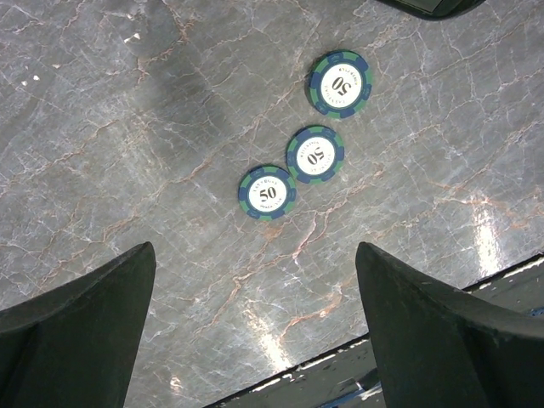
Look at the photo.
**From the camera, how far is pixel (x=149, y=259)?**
13.7 centimeters

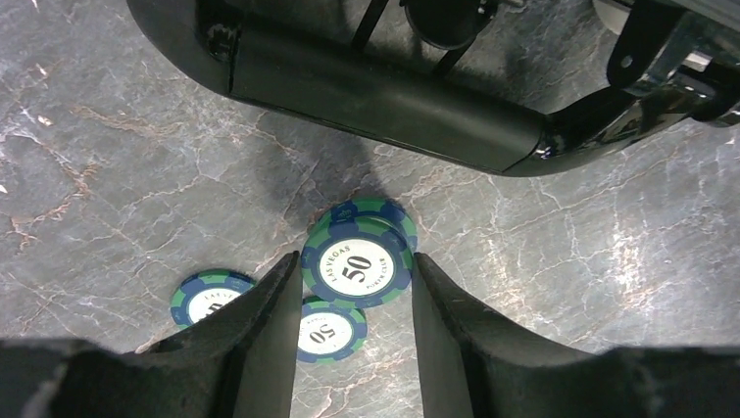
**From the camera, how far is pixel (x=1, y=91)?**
12.3 centimeters

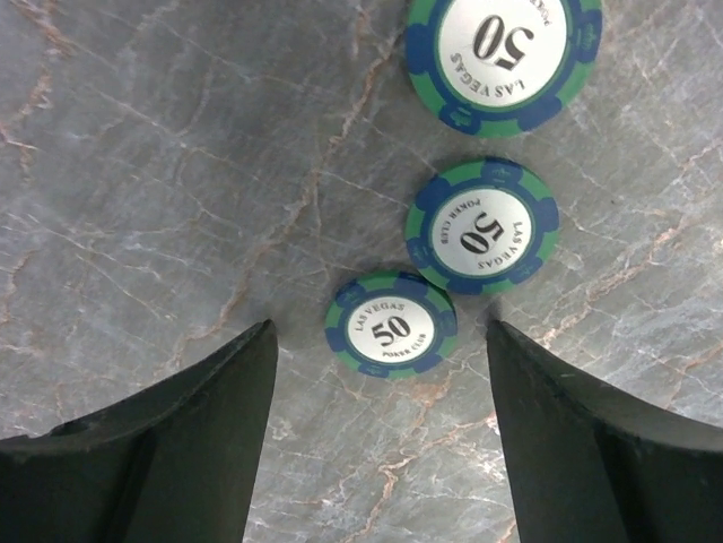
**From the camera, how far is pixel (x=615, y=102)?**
10.9 centimeters

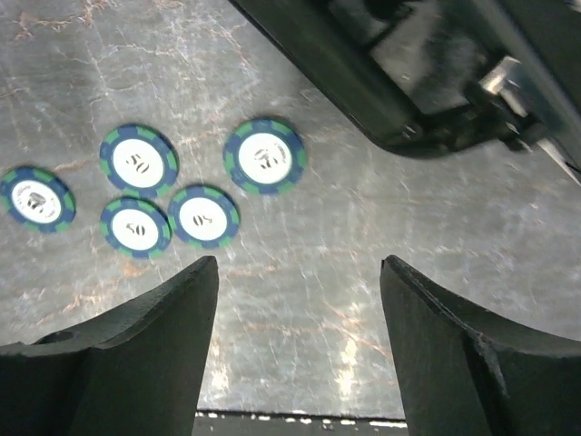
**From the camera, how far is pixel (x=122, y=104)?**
19.5 centimeters

